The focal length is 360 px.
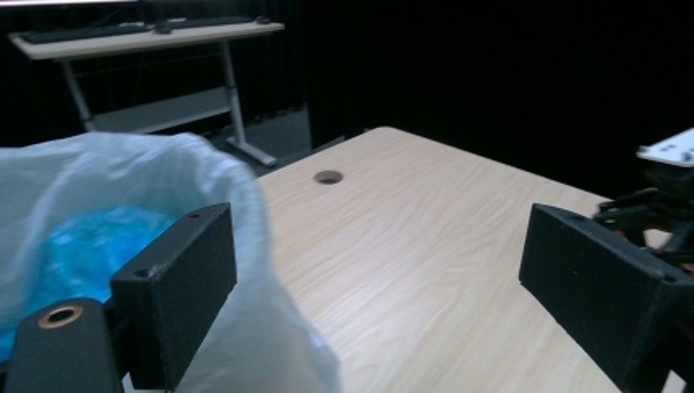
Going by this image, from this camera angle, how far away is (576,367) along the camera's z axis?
31.5 cm

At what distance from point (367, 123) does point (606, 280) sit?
1832mm

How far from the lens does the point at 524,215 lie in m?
0.509

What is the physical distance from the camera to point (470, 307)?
375 millimetres

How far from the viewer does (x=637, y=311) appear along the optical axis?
6.7 cm

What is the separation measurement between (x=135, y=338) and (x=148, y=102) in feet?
7.631

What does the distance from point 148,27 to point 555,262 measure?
2.019 meters

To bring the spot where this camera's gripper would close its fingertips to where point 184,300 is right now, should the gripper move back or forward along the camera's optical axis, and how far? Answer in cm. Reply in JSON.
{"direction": "back", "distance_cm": 4.0}

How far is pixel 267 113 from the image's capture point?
269.2 cm

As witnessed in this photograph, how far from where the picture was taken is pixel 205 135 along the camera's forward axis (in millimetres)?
2456

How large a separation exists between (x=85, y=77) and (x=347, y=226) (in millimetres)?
1969

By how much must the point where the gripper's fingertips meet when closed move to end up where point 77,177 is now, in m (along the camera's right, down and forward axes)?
(-0.184, -0.020, 0.115)

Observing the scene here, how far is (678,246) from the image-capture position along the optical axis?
305mm

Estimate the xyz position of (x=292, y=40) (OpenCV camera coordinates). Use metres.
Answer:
(-0.398, -1.135, 2.569)

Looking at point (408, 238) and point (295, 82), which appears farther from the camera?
point (295, 82)

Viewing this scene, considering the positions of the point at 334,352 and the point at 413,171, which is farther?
the point at 413,171

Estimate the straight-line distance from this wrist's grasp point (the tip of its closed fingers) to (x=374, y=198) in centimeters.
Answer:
44.1

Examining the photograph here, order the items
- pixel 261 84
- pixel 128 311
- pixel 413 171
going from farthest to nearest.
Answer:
pixel 261 84 → pixel 413 171 → pixel 128 311

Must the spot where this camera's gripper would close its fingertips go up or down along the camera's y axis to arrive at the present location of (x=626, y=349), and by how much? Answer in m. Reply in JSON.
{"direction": "down", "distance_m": 0.023}

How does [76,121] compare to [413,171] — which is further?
[76,121]

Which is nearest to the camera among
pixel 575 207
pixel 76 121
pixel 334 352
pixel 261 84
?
pixel 334 352

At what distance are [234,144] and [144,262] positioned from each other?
238.7 centimetres

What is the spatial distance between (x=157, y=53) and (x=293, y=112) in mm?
1095

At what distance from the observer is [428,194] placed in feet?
1.848

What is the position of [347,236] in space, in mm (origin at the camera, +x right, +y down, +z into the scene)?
(1, 54, 478)

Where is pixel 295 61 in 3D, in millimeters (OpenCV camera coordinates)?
(-388, -1017, 2665)

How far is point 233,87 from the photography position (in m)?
2.116
